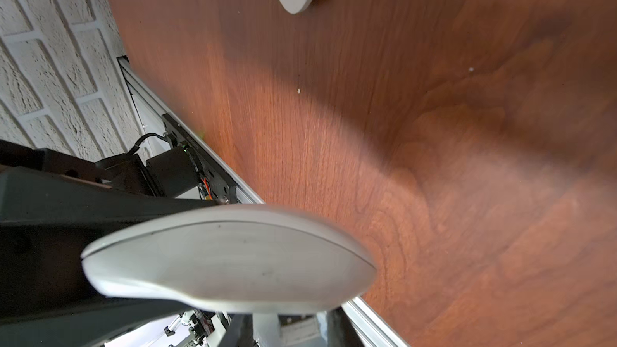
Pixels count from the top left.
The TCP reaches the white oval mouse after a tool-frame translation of 2 centimeters to the left, 3 centimeters up and 0 centimeters back.
